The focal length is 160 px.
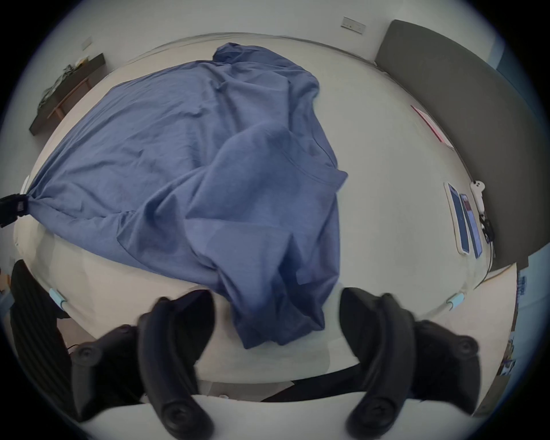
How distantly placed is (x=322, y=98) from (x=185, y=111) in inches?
9.16

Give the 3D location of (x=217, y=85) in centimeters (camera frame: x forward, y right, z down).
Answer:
(20.6, -9.8, -23.2)

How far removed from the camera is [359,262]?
14.9cm

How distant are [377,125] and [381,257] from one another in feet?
0.804

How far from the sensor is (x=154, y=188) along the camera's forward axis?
0.148 metres

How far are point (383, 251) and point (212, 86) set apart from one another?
1.149ft

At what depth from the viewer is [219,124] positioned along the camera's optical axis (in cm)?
17.6

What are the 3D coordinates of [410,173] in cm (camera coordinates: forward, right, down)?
(19.9, 22.3, -7.7)

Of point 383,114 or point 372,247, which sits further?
point 383,114

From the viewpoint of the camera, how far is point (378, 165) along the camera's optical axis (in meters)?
0.189

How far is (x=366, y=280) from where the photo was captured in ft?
0.472

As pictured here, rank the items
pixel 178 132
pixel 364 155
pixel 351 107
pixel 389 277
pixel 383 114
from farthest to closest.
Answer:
1. pixel 383 114
2. pixel 351 107
3. pixel 364 155
4. pixel 178 132
5. pixel 389 277

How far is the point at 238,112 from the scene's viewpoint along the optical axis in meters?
0.180

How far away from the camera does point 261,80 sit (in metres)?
0.213

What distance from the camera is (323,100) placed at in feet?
0.756

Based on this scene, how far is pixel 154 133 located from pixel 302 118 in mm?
210

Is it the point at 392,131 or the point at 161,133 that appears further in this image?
the point at 392,131

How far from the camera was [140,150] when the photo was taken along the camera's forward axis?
15.6 cm

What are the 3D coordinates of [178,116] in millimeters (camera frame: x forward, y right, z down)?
(177, -137, -149)

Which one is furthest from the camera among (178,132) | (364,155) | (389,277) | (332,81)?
(332,81)

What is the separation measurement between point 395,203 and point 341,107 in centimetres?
19.2

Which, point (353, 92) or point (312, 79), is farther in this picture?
point (353, 92)

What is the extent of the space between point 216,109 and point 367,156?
219 millimetres
